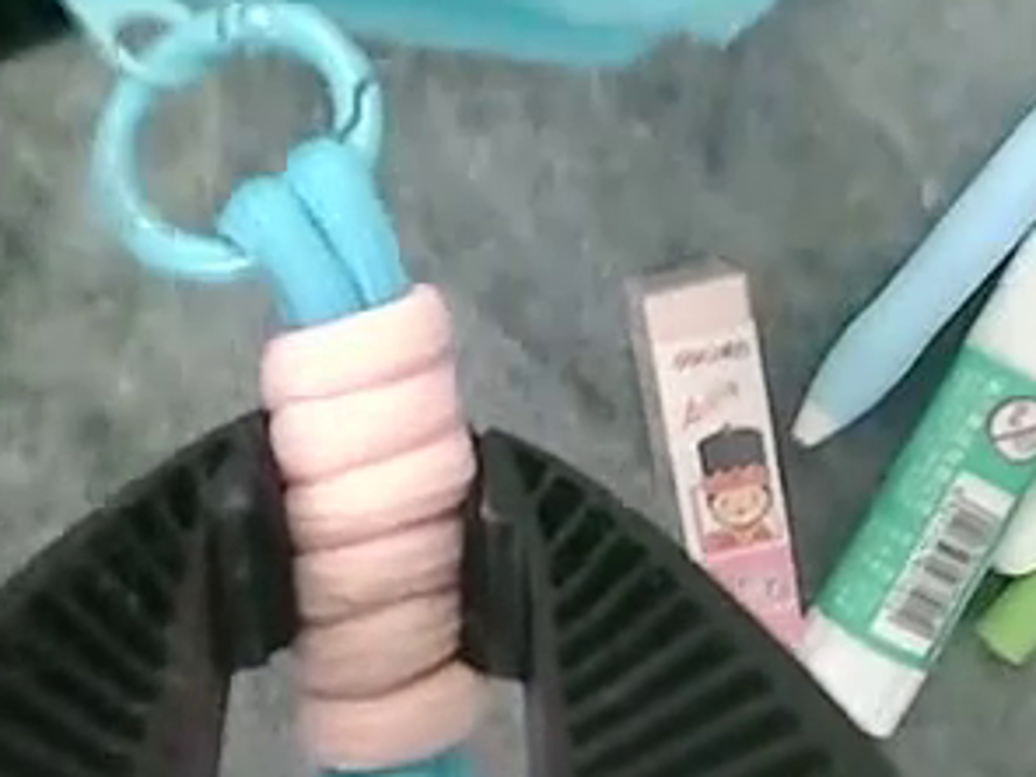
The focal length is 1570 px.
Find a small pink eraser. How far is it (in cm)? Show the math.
Position in the image: (691, 313)
Endpoints: (667, 470), (773, 449)
Apparent size = sqrt((773 - 667)**2 + (470 - 449)**2) = 108 px
Real size ~ 1.7 cm
Depth = focal length * real size / apparent size = 1570 * 1.7 / 108 = 24.7 cm
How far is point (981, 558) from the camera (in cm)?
24.4
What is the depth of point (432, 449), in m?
0.130
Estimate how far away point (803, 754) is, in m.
0.096
